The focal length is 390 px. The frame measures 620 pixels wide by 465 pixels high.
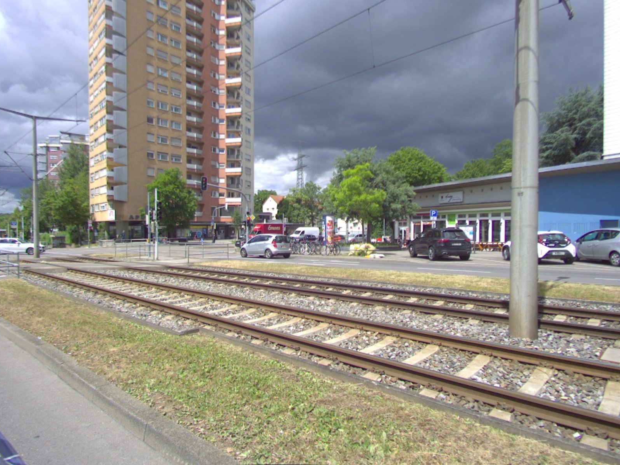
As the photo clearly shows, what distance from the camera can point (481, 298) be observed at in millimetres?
8794

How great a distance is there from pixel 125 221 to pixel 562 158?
6111cm

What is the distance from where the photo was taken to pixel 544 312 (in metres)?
7.90

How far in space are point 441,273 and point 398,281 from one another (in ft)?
13.0

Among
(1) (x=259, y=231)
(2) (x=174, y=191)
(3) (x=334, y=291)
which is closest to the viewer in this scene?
(3) (x=334, y=291)

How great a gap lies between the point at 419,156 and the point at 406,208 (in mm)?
26740

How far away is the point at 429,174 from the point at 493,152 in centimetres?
2366

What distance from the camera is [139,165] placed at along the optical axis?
6058 centimetres

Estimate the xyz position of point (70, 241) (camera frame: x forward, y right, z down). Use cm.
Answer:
(7200, -4632, 162)

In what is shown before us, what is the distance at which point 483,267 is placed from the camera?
17.8 metres

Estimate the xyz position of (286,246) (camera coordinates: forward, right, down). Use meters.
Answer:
(24.65, -1.54, 0.86)

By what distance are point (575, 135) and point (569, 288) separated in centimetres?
4809

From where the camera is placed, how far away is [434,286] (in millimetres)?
10522

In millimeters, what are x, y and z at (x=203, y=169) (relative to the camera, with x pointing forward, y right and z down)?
(69935, -19584, -11296)

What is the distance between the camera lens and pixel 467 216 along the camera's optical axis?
35.7 metres

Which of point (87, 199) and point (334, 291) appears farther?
point (87, 199)

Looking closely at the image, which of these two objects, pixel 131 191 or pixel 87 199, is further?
pixel 87 199

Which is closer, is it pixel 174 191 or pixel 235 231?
pixel 174 191

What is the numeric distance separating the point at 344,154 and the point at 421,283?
26576 millimetres

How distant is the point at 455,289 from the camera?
32.1 ft

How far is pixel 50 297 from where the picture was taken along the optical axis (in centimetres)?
874

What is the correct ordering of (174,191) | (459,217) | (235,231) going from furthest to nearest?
(235,231)
(174,191)
(459,217)

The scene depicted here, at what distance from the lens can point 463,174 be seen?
7198cm
